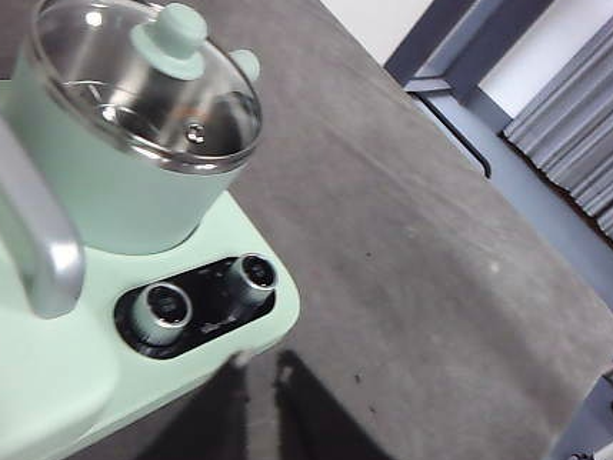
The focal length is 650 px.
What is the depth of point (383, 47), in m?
1.617
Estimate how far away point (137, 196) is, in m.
0.379
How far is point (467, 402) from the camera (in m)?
0.591
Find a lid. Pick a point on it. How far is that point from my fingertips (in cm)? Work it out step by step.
Where the fingertips would meet: at (267, 373), depth ≈ 12.3 cm
Lid: at (129, 63), depth ≈ 41.5 cm
Forward = object depth - fingertip depth = 41.5 - 12.3 = 29.2 cm
Right of the fingertips ≈ -8.6 cm
Down from the fingertips ≈ -12.8 cm
Distance = sqrt(forward^2 + right^2 + down^2) = sqrt(29.2^2 + (-8.6)^2 + (-12.8)^2) = 33.0 cm
